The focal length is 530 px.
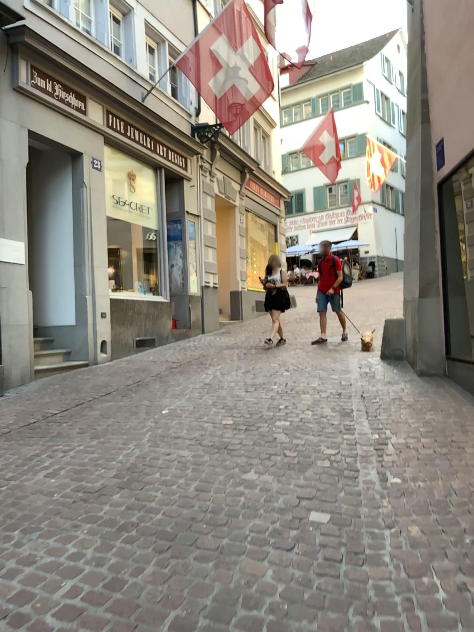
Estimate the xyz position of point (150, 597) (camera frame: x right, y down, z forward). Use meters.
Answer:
(-0.32, 1.09, 2.00)

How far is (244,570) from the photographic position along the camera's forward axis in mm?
2188

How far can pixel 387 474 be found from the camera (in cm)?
311

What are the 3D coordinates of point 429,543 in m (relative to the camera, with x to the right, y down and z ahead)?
(0.86, 1.04, 2.36)

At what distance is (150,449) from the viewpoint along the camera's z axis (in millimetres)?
3605

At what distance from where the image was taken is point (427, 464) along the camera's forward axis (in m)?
3.22

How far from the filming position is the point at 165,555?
2291 millimetres

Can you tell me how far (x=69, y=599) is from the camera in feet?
6.50

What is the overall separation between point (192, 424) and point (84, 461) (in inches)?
37.9

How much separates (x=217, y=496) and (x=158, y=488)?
1.15 ft

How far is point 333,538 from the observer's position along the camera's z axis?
2.43 metres

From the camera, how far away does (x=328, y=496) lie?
2865 mm

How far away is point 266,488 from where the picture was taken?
117 inches

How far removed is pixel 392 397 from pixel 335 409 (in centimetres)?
62

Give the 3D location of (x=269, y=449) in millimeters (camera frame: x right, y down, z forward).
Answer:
(223, 946, 3572)
